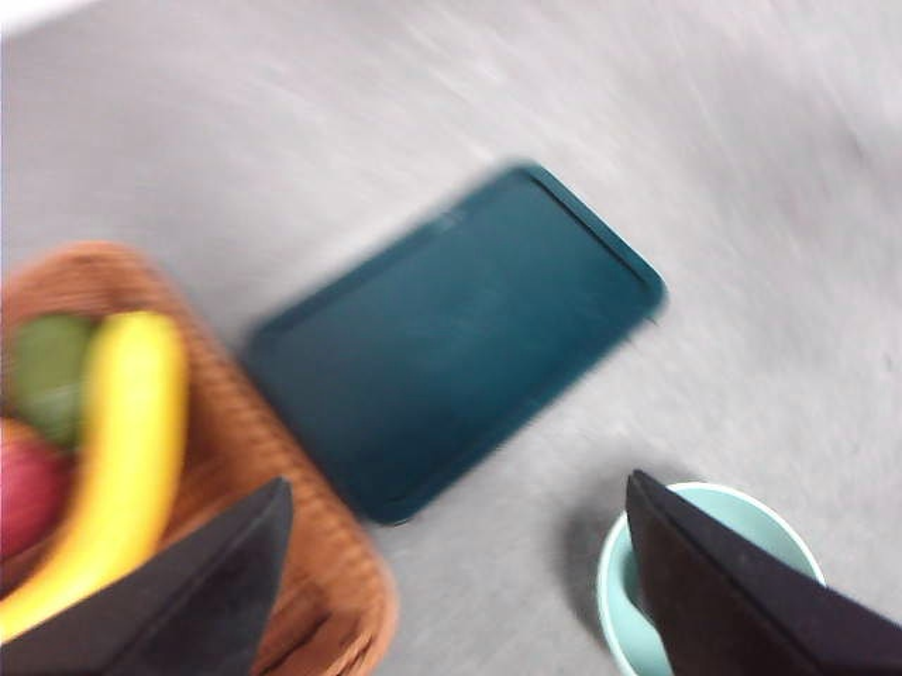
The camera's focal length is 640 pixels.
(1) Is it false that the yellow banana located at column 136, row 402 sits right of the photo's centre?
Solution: Yes.
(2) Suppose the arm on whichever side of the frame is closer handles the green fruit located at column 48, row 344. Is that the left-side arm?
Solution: Yes.
